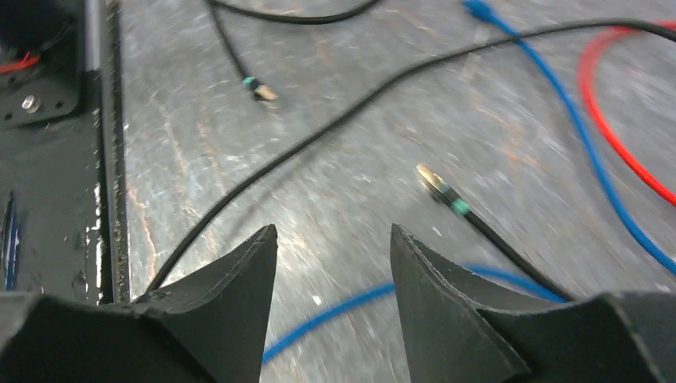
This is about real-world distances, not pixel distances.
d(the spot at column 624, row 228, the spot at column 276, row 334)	25.5 centimetres.
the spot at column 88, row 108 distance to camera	29.3 centimetres.
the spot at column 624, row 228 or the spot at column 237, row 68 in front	The spot at column 624, row 228.
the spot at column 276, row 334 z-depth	22.3 centimetres.
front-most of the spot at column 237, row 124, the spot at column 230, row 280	The spot at column 230, row 280.
